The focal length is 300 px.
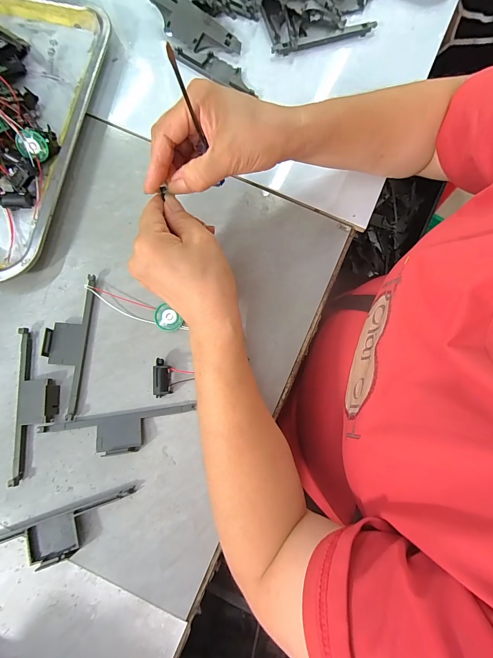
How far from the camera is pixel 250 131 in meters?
0.222

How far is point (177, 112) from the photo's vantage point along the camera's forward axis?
216 mm

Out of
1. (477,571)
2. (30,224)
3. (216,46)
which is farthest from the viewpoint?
(216,46)

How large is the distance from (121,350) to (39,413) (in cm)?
8.9

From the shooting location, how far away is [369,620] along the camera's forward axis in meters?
0.138

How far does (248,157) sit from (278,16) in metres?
0.301

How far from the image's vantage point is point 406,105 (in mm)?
270

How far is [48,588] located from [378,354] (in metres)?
0.337

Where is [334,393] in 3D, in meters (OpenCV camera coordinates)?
(0.088, 0.064, 0.300)

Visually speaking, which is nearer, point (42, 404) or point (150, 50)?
point (42, 404)

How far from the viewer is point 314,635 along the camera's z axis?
0.524ft

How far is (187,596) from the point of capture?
25.7 cm

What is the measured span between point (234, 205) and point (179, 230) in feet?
0.385

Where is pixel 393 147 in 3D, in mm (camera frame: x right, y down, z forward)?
(140, -173, 286)

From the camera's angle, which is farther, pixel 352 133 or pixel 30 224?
pixel 30 224

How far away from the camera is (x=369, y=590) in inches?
5.77

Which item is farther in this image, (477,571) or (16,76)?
(16,76)

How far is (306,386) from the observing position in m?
0.340

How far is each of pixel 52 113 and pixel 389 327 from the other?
0.429 m

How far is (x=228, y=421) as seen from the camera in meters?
0.222

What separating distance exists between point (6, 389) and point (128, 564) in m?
0.196

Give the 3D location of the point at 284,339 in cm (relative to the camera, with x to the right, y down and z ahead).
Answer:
(3.9, 1.0, 30.4)

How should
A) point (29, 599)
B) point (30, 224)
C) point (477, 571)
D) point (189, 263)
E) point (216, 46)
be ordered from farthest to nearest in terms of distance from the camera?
point (216, 46)
point (30, 224)
point (29, 599)
point (189, 263)
point (477, 571)
